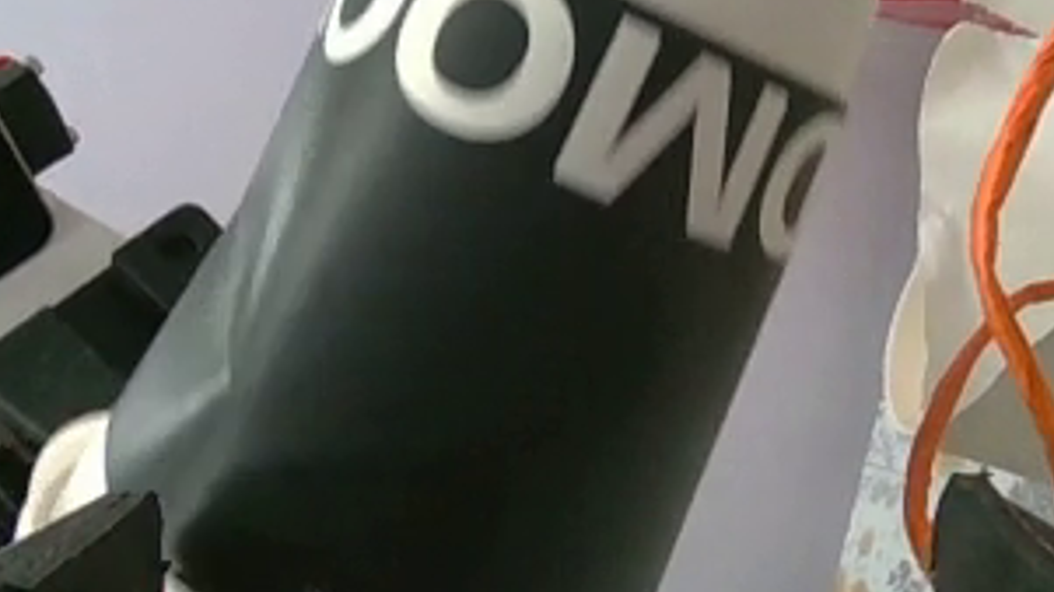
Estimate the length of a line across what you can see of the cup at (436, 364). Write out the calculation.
True size ≈ 6.6 cm
Endpoints: (202, 267), (703, 475)
Apparent size = √((703 - 202)² + (475 - 267)²) = 542 px
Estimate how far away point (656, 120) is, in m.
0.14
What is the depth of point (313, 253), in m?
0.15
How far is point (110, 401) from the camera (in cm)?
26.9
